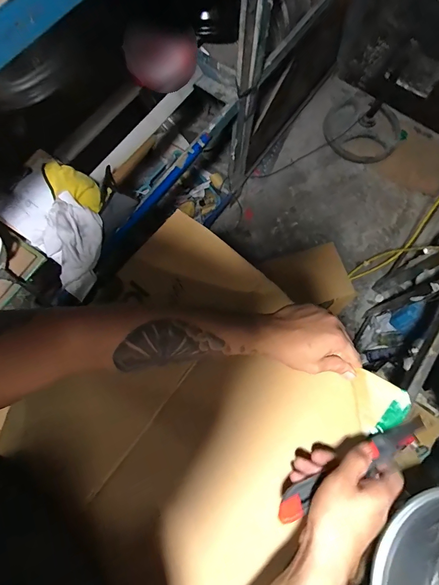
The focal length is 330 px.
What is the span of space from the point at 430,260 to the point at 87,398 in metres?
1.288

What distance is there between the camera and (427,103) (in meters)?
1.941

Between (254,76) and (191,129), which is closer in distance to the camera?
(254,76)

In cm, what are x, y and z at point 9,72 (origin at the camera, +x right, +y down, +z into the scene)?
(-65.3, -68.6, 101.4)

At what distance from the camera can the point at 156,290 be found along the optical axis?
0.476 metres

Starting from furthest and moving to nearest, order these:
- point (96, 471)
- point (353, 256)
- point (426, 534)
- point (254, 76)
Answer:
point (353, 256)
point (254, 76)
point (426, 534)
point (96, 471)

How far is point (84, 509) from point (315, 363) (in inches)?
13.21

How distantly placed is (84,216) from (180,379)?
0.612 metres

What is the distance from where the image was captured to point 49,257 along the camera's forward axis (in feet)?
3.015

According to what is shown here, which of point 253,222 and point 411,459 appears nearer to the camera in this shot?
point 411,459

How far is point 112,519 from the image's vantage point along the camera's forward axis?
15.52 inches

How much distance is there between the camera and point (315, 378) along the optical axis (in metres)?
0.452

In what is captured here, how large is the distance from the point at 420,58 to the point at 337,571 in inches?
90.22

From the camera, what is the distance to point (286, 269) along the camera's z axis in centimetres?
167.4

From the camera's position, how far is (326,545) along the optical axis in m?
0.310

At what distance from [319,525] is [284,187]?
178.9 cm

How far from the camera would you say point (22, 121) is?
129.4 centimetres

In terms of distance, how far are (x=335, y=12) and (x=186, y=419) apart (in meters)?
2.005

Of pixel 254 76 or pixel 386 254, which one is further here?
pixel 386 254

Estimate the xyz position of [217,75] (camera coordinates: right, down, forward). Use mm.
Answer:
(-8, -745, 1119)

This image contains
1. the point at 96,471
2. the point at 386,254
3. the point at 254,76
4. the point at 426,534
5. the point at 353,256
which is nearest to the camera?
the point at 96,471

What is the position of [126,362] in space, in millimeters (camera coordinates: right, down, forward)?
(-107, 80, 374)

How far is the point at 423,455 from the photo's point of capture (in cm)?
108.7
